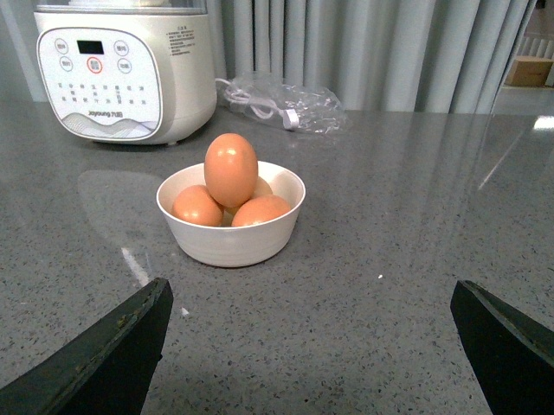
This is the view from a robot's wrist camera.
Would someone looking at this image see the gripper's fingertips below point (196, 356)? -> No.
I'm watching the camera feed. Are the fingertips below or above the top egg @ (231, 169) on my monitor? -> Below.
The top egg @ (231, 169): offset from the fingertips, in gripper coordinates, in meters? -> 0.043 meters to the left, 0.033 meters down, 0.165 meters forward.
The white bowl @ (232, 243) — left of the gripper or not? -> Yes.
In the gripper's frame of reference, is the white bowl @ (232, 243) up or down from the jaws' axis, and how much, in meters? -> 0.071 meters down.
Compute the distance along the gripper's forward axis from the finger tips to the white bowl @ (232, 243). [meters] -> 0.123 meters.
